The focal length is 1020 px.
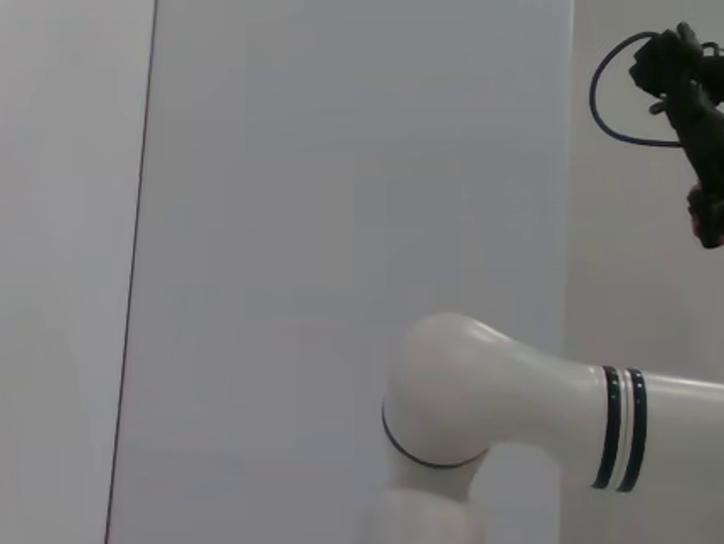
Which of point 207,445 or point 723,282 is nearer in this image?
point 207,445

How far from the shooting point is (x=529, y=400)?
0.61 meters

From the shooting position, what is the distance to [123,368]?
916 millimetres

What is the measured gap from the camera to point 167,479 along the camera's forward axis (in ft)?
2.94

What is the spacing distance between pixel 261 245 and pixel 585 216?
1089mm

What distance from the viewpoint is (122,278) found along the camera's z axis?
0.91 meters

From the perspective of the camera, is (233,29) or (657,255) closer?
(233,29)

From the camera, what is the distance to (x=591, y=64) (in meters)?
1.93

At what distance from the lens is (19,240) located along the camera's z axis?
73.9 centimetres

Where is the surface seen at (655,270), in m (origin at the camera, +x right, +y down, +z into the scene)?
(0.524, -0.003, 1.849)

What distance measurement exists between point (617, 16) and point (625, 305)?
1.789 feet

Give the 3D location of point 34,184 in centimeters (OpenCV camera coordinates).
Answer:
(-24.3, -6.5, 76.0)

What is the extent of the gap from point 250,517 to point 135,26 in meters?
0.45

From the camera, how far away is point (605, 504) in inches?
74.55

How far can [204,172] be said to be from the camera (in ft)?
3.08

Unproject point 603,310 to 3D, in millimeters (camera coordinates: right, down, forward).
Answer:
(433, 70, 1854)

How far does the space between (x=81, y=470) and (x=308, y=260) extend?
263 mm

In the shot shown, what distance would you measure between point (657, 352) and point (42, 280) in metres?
1.32

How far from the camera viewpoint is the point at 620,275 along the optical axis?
1.86 meters

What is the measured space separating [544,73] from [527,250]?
162 millimetres

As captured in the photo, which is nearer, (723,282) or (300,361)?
(300,361)
